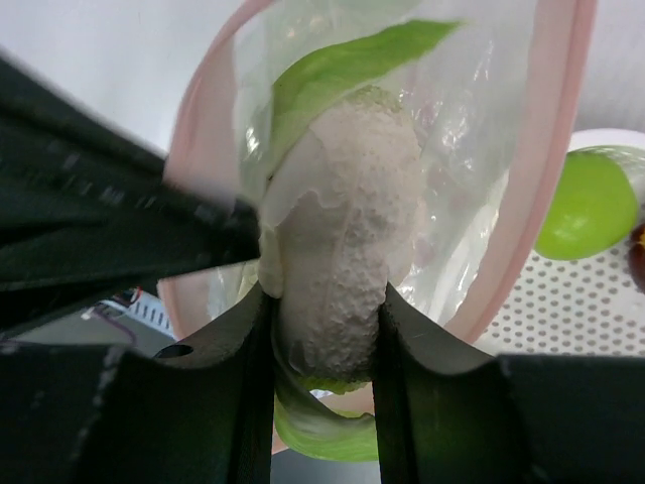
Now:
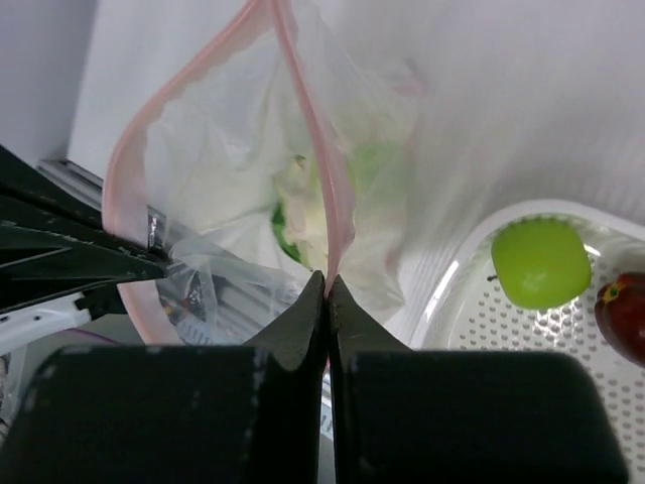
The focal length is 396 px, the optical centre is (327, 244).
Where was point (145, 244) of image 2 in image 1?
moved
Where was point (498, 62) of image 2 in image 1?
out of view
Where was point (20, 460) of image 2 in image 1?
on the gripper
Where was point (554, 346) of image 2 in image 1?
[584, 297]
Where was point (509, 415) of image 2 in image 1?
on the gripper
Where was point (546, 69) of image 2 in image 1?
out of view
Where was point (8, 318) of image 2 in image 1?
out of view
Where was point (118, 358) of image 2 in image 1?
on the gripper
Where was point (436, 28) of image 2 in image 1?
out of view
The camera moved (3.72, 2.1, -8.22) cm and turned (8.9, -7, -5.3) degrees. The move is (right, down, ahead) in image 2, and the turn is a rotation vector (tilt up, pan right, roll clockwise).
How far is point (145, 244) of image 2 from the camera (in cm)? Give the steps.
Same point in image 1: it moved, so can't triangulate
Estimated depth ≈ 17.2 cm
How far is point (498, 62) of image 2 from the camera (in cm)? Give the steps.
Same point in image 1: out of view, so can't triangulate
Estimated depth ≈ 38.7 cm
